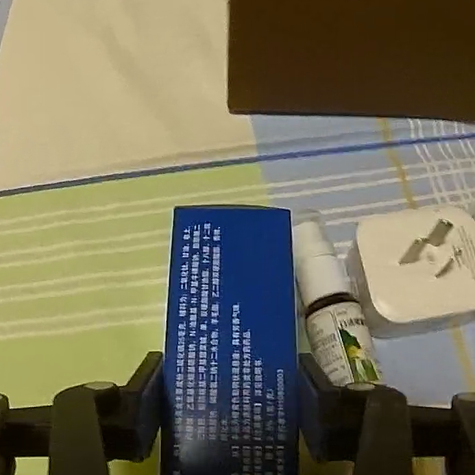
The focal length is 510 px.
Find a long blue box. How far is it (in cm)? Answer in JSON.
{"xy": [231, 328], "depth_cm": 14.2}
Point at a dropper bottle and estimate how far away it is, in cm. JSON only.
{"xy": [338, 334], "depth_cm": 19.0}
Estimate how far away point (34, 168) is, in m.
0.244
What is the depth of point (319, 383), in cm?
11.5
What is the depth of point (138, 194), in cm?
24.0
